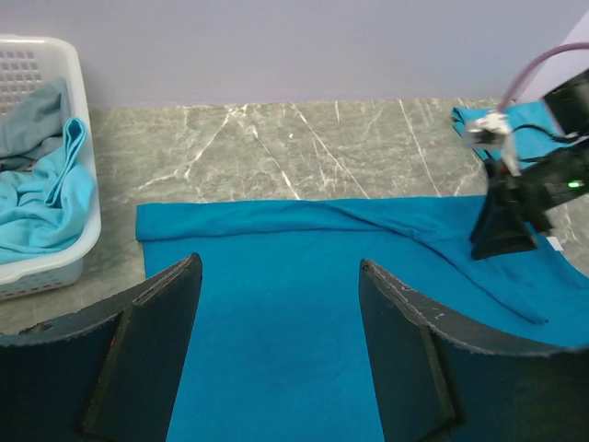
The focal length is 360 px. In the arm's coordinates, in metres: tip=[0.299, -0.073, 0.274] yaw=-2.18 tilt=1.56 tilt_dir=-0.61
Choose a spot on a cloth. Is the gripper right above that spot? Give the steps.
Cloth: at (277, 368)
Spot straight below the gripper: (233, 406)
Offset right in the image ≈ 0.041 m
Offset up in the image ≈ 0.039 m
Image right, in the arm's axes = (cos(yaw), sin(yaw)) = (cos(-2.18), sin(-2.18)) = (-0.572, -0.820)
Image up, in the arm's axes = (-sin(yaw), cos(yaw)) = (0.820, -0.572)
Move = offset right × image right + offset up × image up = 0.041 × (-0.572, -0.820) + 0.039 × (0.820, -0.572) = (0.009, -0.056) m
Target = tip + move = (0.299, -0.073) + (0.009, -0.056) = (0.308, -0.129) m
Length of the move = √(0.009² + (-0.056)²) = 0.057 m
Lined up (within 0.02 m)? 0.057 ≥ 0.02, so no
